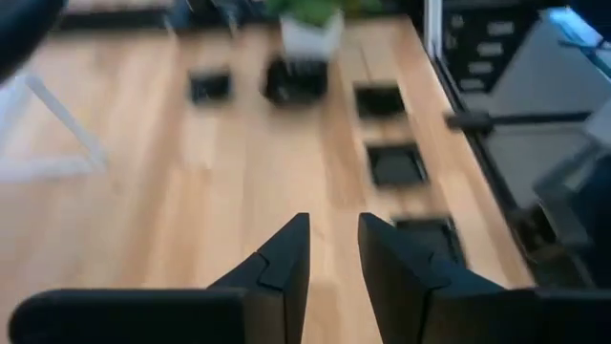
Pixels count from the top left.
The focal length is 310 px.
How much is the width of the small black dish at x=395, y=161? I need it in millimetres.
64
